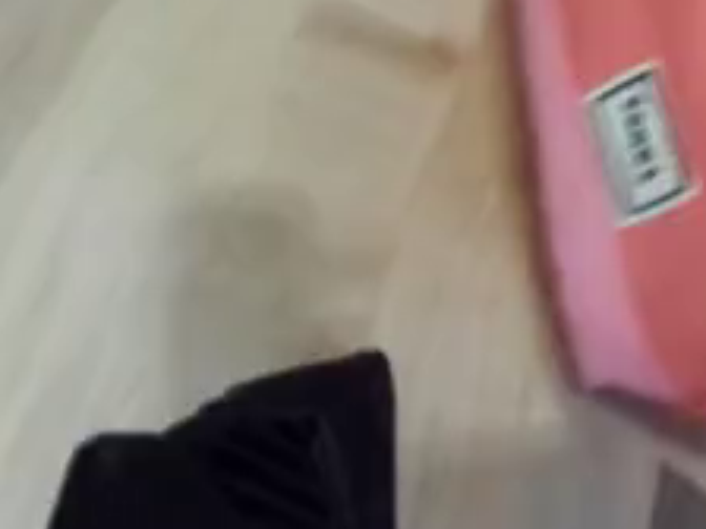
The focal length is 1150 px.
**The spot at (168, 4) — depth?
(A) 12.1 inches
(B) 24.7 inches**
(A)

**What's the depth of the spot at (20, 33) in this frame?
(A) 11.4 inches
(B) 19.0 inches
(C) 31.5 inches
(D) 52.3 inches**
(A)

**What's the distance to the spot at (52, 398) from the camera position?
(A) 9.9 inches
(B) 4.9 inches**
(A)

**Depth estimate for the spot at (212, 237), please.
(A) 37.9 inches
(B) 20.4 inches
(C) 5.9 inches
(D) 11.0 inches**
(D)

**Estimate, in the real 3D scene, the distance from the spot at (212, 237) to the spot at (52, 398).
(A) 3.8 inches
(B) 2.2 inches
(C) 0.7 inches
(D) 1.2 inches**
(B)

